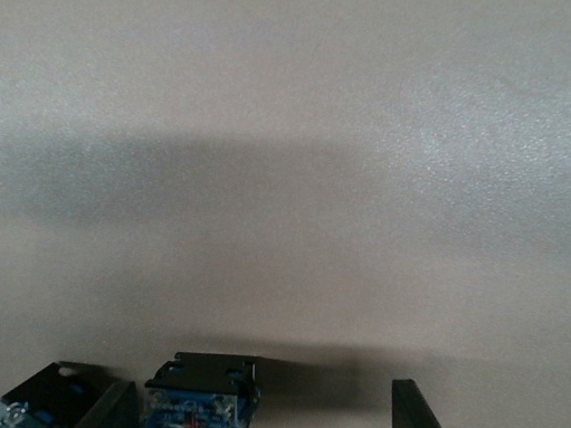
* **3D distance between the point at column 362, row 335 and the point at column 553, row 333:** 7 cm
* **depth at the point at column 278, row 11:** 15 cm
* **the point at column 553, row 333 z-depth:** 16 cm
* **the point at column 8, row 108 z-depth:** 16 cm
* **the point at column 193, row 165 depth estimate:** 16 cm
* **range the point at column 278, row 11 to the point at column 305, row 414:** 15 cm
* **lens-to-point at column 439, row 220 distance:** 16 cm
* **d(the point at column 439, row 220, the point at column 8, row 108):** 17 cm
